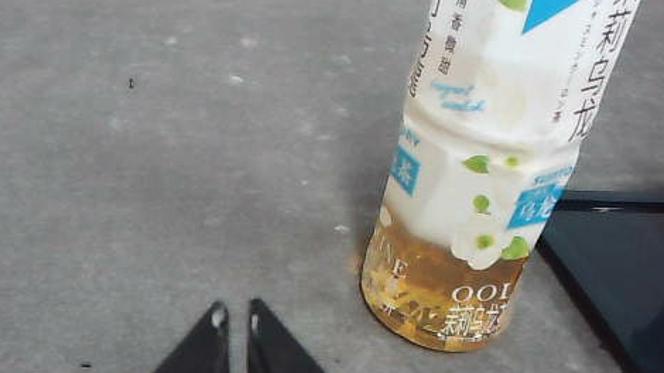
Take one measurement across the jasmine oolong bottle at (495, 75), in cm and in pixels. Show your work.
Actual span ≈ 5.8 cm
Edges: (418, 51), (597, 107)
Span in the image = √((597 - 418)² + (107 - 51)²) = 188 px
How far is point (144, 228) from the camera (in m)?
0.326
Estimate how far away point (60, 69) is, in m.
0.467
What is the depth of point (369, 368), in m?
0.262
